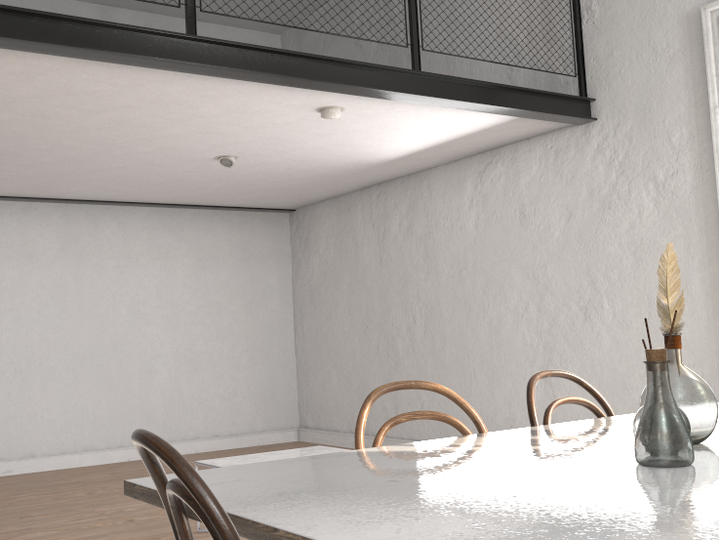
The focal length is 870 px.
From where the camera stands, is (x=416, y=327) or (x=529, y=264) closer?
(x=529, y=264)

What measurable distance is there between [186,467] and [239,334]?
7835mm

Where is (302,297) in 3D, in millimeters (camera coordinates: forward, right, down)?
(9148, -601, 289)

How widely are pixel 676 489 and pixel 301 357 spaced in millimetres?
7892

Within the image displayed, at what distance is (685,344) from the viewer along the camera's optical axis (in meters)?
5.47

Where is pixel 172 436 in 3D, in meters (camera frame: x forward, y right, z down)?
(8.38, -1.83, 1.62)

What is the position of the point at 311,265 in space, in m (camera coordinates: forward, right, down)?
(9.01, -0.50, -0.05)

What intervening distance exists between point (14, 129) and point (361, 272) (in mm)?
3786

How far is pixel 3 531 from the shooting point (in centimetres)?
504

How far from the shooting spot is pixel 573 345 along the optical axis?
619cm

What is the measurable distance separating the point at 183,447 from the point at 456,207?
11.8 feet

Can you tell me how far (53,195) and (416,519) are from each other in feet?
23.3

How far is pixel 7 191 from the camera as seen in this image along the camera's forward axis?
7.33 metres

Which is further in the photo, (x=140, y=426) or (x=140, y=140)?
(x=140, y=426)

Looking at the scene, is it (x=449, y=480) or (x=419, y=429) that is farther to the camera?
(x=419, y=429)

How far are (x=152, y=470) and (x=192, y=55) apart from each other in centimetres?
329

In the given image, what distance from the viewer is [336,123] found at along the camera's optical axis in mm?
5702

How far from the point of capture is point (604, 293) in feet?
19.6

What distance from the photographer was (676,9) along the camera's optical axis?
18.1ft

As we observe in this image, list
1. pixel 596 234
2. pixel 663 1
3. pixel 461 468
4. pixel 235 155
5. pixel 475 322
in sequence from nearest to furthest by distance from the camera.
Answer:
pixel 461 468 → pixel 663 1 → pixel 596 234 → pixel 235 155 → pixel 475 322

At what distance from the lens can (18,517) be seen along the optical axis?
5490 millimetres

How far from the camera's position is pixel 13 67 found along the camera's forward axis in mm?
4198

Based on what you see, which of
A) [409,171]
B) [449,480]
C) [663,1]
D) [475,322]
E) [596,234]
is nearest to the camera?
[449,480]
